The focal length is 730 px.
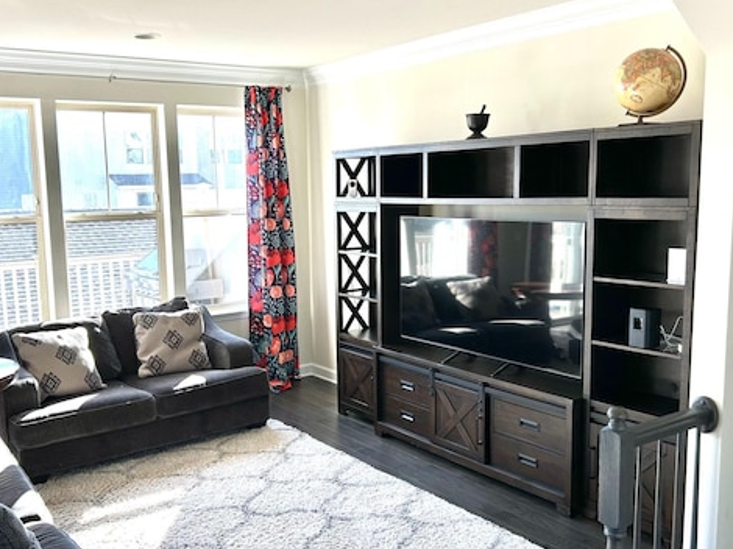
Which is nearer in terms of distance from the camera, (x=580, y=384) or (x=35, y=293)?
(x=580, y=384)

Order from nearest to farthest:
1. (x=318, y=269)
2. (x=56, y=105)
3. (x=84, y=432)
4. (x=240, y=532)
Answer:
(x=240, y=532)
(x=84, y=432)
(x=56, y=105)
(x=318, y=269)

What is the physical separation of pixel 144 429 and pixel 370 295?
1.83 m

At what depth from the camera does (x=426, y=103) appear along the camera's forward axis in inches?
195

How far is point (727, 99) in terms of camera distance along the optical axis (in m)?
2.29

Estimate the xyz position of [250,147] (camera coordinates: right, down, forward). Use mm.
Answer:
(-916, -1000, 5677)

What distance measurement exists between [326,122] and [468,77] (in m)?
1.60

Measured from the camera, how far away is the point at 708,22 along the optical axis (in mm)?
2195

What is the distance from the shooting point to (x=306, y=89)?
6.01 metres

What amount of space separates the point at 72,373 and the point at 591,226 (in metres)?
3.06

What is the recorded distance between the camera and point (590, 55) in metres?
3.91

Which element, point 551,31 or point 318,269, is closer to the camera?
point 551,31

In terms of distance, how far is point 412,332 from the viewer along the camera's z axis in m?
4.73

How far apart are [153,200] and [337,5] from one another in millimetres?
2425

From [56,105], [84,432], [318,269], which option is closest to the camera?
[84,432]

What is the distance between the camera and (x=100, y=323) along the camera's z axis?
480cm

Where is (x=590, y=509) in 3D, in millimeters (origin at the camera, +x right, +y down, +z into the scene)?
(1084, 1141, 3605)

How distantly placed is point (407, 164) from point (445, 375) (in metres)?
1.43

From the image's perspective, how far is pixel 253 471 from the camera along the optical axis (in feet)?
13.5

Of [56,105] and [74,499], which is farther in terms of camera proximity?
[56,105]

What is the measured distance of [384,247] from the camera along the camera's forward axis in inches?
188

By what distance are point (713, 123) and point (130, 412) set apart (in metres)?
3.35

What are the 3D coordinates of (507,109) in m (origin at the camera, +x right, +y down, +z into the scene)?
(0.83, -0.98, 4.39)
